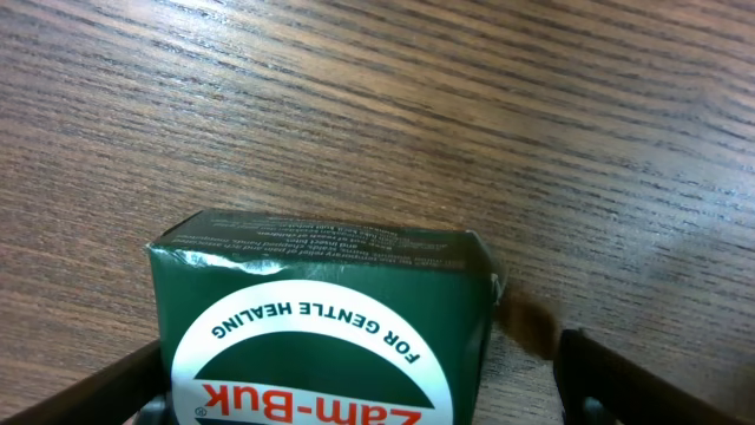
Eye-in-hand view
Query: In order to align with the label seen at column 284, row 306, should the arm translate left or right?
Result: Left!
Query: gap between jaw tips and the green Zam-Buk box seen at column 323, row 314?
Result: About 2.7cm from the green Zam-Buk box seen at column 323, row 314.
